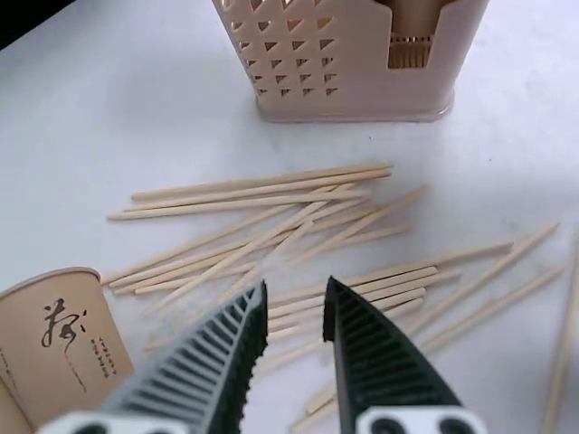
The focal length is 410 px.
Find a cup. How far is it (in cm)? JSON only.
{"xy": [54, 343], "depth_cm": 22.3}
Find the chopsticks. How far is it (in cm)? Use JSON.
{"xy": [271, 227], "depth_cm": 29.0}
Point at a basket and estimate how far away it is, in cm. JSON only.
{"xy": [345, 64], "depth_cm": 24.8}
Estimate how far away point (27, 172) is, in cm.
34.3
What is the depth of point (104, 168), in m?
0.331
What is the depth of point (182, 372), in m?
0.091
